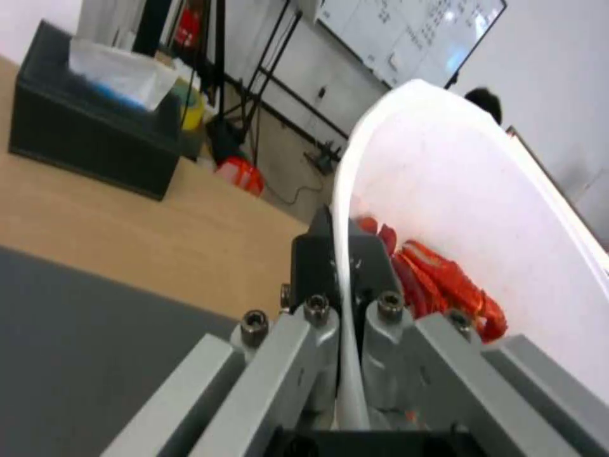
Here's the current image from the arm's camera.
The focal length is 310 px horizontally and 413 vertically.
From the black tissue box at (88,136) to the surface at (406,36) it is two hundred eighty-four centimetres.
Given the black tissue box at (88,136) and the surface at (265,277), the farther one from the lens is the surface at (265,277).
The surface at (16,398) lies at roughly thirty centimetres from the camera.
In this image, the depth of the surface at (36,429) is roughly twenty-nine centimetres.
Measured from the camera, the surface at (406,36) is two hundred seventy-one centimetres away.
